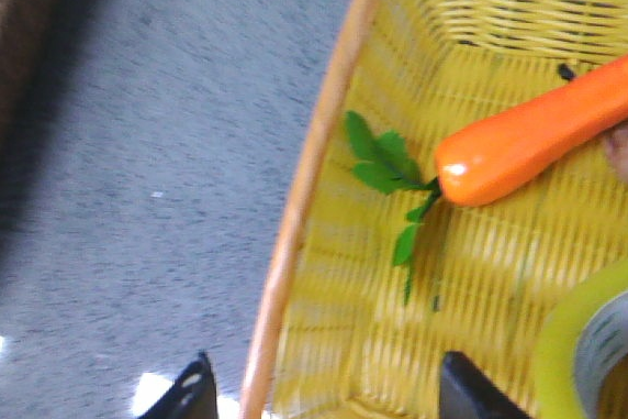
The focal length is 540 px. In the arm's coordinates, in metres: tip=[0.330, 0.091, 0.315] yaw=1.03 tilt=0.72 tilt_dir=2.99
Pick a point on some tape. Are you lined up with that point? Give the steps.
Tape: at (614, 315)
Going straight down, the gripper lands at: (433, 402)
Gap right in the image ≈ 0.087 m
Gap up in the image ≈ 0.035 m
Image right, in the arm's axes = (cos(yaw), sin(yaw)) = (cos(1.03), sin(1.03)) = (0.515, 0.857)
Image up, in the arm's axes = (-sin(yaw), cos(yaw)) = (-0.857, 0.515)
Move = gap right × image right + gap up × image up = 0.087 × (0.515, 0.857) + 0.035 × (-0.857, 0.515) = (0.015, 0.093) m
New position = tip + move = (0.330, 0.091) + (0.015, 0.093) = (0.345, 0.184) m
Length of the move = √(0.015² + 0.093²) = 0.094 m
Lined up (within 0.02 m)? 0.094 ≥ 0.02, so no
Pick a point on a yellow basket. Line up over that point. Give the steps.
Yellow basket: at (343, 367)
Going straight down, the gripper lands at: (433, 402)
Gap right in the image ≈ -0.045 m
Gap up in the image ≈ 0.019 m
Image right, in the arm's axes = (cos(yaw), sin(yaw)) = (cos(1.03), sin(1.03)) = (0.515, 0.857)
Image up, in the arm's axes = (-sin(yaw), cos(yaw)) = (-0.857, 0.515)
Move = gap right × image right + gap up × image up = -0.045 × (0.515, 0.857) + 0.019 × (-0.857, 0.515) = (-0.039, -0.029) m
New position = tip + move = (0.330, 0.091) + (-0.039, -0.029) = (0.291, 0.062) m
Length of the move = √((-0.039)² + (-0.029)²) = 0.049 m
Lined up to begin with (within 0.02 m)? 0.049 ≥ 0.02, so no
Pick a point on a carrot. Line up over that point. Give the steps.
Carrot: at (504, 150)
Going straight down, the gripper lands at: (433, 402)
Gap right in the image ≈ 0.051 m
Gap up in the image ≈ 0.117 m
Image right, in the arm's axes = (cos(yaw), sin(yaw)) = (cos(1.03), sin(1.03)) = (0.515, 0.857)
Image up, in the arm's axes = (-sin(yaw), cos(yaw)) = (-0.857, 0.515)
Move = gap right × image right + gap up × image up = 0.051 × (0.515, 0.857) + 0.117 × (-0.857, 0.515) = (-0.074, 0.104) m
New position = tip + move = (0.330, 0.091) + (-0.074, 0.104) = (0.256, 0.195) m
Length of the move = √((-0.074)² + 0.104²) = 0.128 m
Lined up to begin with (within 0.02 m)? 0.128 ≥ 0.02, so no
